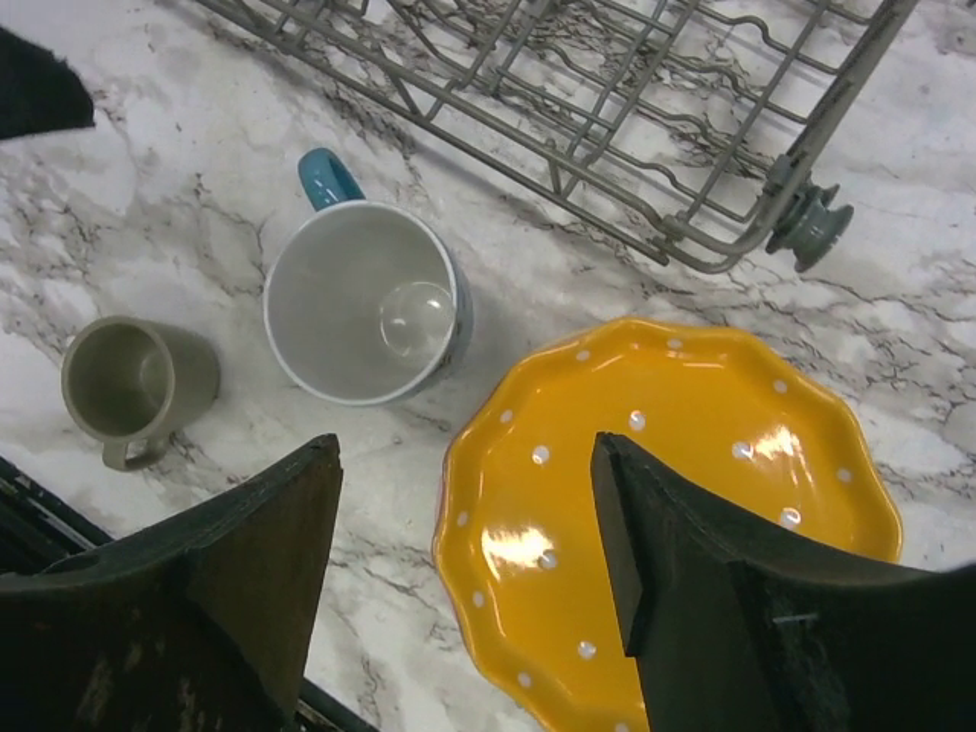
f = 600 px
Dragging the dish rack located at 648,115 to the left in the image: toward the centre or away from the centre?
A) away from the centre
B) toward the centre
B
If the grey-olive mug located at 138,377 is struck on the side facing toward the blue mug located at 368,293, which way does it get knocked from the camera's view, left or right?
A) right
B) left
B
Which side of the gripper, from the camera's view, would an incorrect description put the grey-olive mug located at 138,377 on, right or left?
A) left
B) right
B
